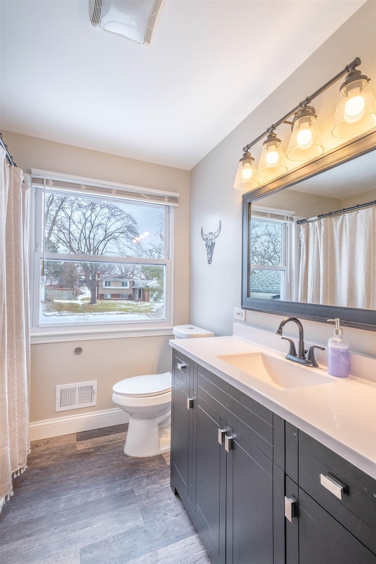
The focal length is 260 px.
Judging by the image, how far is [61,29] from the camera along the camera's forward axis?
1.21 meters

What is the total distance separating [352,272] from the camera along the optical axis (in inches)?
42.8

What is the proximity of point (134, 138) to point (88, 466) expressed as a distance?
2458mm

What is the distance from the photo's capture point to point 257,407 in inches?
33.6

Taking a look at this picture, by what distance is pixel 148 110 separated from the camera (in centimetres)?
176

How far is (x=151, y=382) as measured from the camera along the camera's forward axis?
2.00 metres

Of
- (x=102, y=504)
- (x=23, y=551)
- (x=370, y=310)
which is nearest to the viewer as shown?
(x=370, y=310)

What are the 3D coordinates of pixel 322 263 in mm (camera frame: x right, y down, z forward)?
(632, -87, 1227)

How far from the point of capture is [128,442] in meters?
1.94

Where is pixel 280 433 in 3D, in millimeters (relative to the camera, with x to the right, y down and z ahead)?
(265, 434, 747)

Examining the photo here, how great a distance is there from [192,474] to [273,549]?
0.61m

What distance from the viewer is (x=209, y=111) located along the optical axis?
1753mm

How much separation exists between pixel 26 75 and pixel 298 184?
5.36 ft

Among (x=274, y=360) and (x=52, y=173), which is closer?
(x=274, y=360)

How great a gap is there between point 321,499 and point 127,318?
2.04 meters

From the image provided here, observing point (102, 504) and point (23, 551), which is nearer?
point (23, 551)

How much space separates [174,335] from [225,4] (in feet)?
6.92

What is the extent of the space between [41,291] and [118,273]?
64 centimetres

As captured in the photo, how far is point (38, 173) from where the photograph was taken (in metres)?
2.06

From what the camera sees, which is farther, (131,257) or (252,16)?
(131,257)

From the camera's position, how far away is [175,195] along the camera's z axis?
2543mm

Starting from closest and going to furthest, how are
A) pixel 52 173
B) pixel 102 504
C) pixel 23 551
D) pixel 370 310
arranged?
1. pixel 370 310
2. pixel 23 551
3. pixel 102 504
4. pixel 52 173

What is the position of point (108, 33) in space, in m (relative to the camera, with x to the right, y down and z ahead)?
(-0.37, -1.17, 1.22)
